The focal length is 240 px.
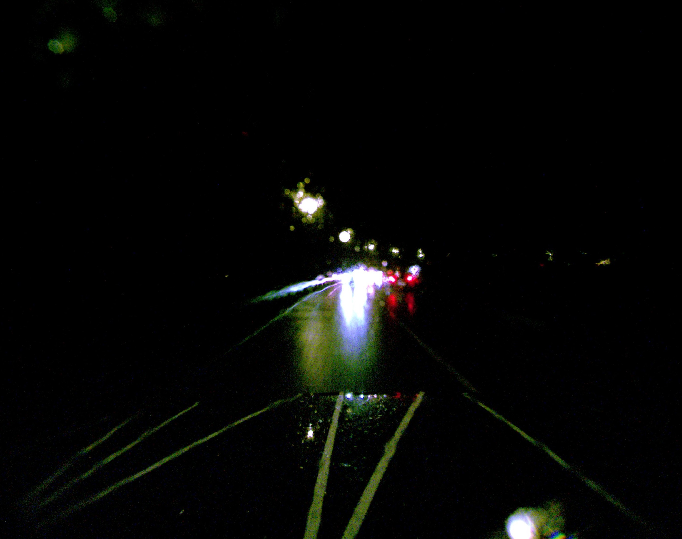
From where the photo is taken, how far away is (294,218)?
17.6 metres

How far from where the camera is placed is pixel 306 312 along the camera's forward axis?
973 cm

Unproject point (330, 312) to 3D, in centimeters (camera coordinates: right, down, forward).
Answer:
(-47, 158, 945)

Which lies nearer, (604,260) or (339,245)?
(604,260)

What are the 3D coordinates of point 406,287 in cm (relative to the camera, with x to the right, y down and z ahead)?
(425, 104, 1586)

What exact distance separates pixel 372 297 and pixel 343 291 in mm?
5000

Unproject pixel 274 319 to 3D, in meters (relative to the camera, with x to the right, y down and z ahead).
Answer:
(-2.33, 1.61, 8.20)

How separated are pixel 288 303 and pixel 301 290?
4.22 metres

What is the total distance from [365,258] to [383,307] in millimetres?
56278

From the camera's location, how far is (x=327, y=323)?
298 inches

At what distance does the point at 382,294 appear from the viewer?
15.9 metres

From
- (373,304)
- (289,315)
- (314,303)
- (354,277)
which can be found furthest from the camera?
(354,277)

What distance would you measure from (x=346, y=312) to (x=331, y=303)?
2726 mm

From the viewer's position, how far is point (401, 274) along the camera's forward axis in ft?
52.1

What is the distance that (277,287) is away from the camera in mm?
26932

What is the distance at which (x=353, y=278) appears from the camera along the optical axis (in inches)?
1103

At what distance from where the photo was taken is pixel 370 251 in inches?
2641

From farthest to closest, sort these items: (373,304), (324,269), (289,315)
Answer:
(324,269), (373,304), (289,315)

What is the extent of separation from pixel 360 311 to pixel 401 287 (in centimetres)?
720

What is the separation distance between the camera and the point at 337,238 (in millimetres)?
43534

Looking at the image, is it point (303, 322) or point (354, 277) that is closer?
point (303, 322)

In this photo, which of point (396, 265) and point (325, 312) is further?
point (396, 265)

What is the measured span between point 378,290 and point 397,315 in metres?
9.31
